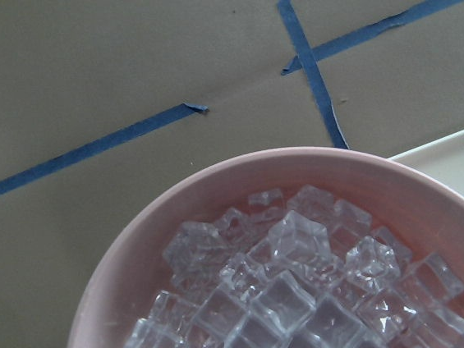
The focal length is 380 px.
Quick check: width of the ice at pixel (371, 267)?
about 2.5 cm
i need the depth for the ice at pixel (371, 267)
about 18.7 cm
